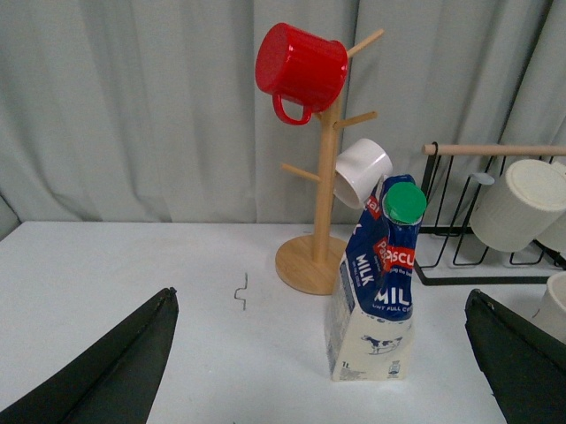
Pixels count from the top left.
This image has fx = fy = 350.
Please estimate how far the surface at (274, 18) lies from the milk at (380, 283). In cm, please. ~32 cm
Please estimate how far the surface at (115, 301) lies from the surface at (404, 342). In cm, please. ~35 cm
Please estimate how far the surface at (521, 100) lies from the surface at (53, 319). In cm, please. ~67 cm
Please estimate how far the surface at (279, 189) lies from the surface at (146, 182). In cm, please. ~21 cm
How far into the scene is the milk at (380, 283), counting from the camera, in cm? ~28 cm
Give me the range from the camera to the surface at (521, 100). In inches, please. ~19 in
